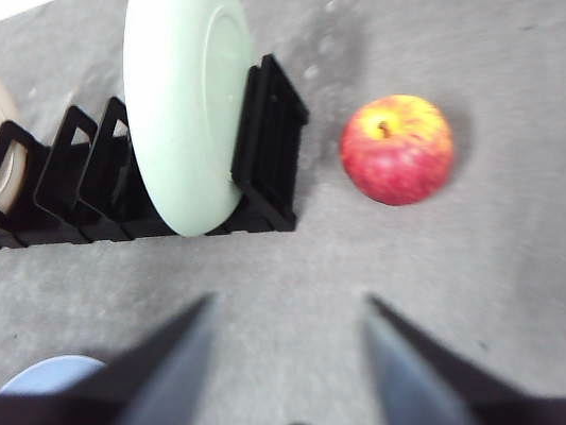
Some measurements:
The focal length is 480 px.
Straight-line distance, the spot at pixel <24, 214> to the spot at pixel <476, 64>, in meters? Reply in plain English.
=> Around 0.460 metres.
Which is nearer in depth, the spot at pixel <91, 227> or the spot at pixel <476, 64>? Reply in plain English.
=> Going with the spot at pixel <476, 64>.
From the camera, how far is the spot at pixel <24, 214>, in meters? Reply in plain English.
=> About 0.511 metres from the camera.
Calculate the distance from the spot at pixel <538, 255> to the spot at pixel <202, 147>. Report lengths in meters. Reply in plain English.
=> Somewhere around 0.219 metres.
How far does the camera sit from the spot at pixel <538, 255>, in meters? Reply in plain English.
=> 0.299 metres, roughly.
